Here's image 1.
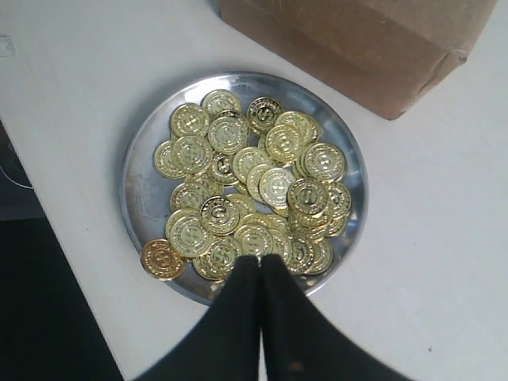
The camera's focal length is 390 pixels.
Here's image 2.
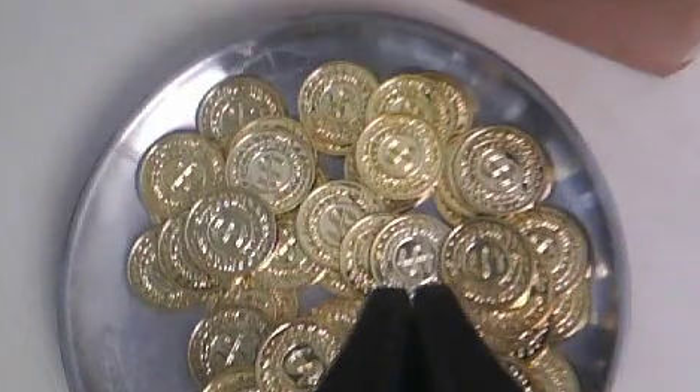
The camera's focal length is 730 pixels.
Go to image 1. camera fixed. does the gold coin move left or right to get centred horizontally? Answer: right
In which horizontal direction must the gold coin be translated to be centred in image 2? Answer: right
